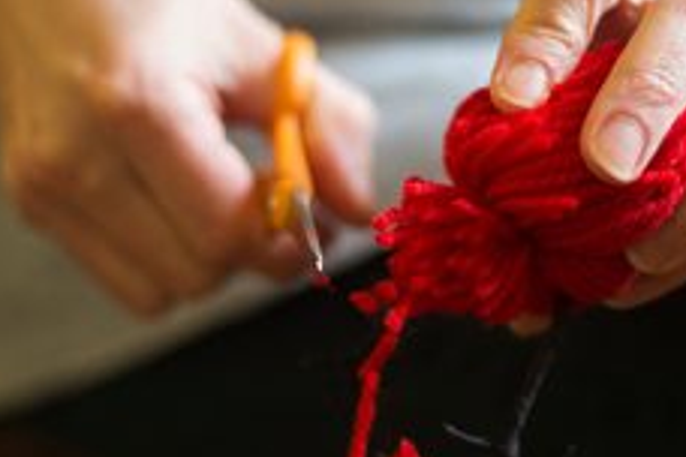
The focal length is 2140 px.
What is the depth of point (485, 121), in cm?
39.0
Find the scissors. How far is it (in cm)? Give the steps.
Position in the image: (293, 145)
Opposite edges: (293, 31), (314, 272)
Apparent size = sqrt((314 - 293)^2 + (272 - 31)^2) = 242 px
Real size ≈ 5.2 cm
Depth = focal length * real size / apparent size = 2140 * 5.2 / 242 = 46.0 cm
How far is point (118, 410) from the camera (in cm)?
56.4
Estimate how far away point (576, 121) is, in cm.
38.5
